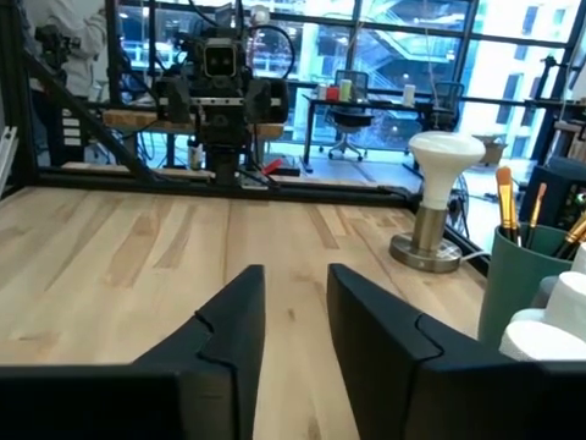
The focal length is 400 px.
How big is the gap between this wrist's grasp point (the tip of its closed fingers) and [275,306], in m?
0.329

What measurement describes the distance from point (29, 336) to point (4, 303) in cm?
6.7

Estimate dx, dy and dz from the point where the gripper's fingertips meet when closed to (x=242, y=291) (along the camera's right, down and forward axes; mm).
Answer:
(-14, -3, -23)

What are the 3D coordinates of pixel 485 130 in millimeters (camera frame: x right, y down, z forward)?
(2111, -989, 4521)

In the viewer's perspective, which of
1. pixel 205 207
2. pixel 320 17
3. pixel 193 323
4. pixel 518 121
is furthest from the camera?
pixel 518 121

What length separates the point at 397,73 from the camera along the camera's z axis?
4.324 meters

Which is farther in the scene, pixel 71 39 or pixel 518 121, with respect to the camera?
pixel 518 121

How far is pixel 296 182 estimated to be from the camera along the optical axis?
2.718ft

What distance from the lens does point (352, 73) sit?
428.0 centimetres

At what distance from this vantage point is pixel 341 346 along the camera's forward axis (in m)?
0.096

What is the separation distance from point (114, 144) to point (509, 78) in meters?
4.661

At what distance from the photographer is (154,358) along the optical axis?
6.0cm

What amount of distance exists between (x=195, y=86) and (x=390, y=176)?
401.7 cm

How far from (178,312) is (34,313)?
13.7cm

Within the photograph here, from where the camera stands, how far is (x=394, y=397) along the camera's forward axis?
6.9cm

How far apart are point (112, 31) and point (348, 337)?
1.989m

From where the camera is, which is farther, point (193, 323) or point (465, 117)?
point (465, 117)

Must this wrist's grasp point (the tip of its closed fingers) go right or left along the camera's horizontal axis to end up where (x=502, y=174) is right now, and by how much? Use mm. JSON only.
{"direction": "right", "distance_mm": 186}

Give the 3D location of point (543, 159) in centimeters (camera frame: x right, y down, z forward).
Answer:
(237.2, -57.3, 391.7)

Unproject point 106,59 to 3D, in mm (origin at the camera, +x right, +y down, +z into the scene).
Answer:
(-860, -741, 1776)

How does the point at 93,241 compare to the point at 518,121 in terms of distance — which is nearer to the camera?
the point at 93,241

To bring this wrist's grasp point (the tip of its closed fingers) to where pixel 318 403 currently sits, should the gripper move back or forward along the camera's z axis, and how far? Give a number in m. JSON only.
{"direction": "forward", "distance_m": 0.201}

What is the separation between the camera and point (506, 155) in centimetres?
460.9

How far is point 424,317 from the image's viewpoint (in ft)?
0.252

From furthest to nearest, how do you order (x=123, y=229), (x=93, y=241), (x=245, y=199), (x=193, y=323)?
(x=245, y=199)
(x=123, y=229)
(x=93, y=241)
(x=193, y=323)

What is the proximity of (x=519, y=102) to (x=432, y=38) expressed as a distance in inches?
45.72

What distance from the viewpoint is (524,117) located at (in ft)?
14.599
